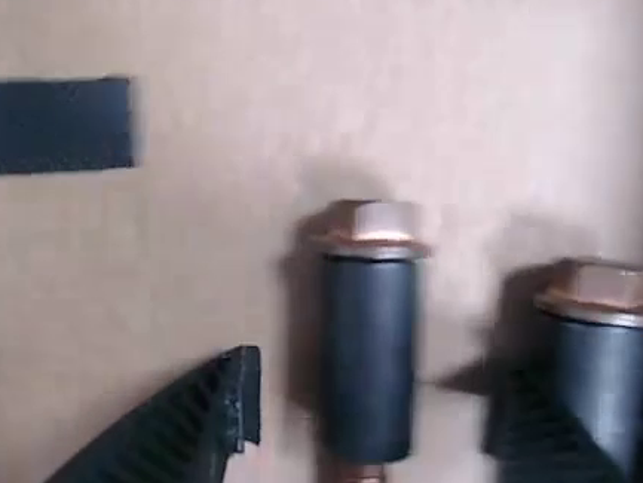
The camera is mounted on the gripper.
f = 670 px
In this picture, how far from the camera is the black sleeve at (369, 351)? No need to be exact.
5 inches.
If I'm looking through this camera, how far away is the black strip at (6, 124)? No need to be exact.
5 inches.
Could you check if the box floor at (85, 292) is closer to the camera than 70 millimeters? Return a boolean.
False
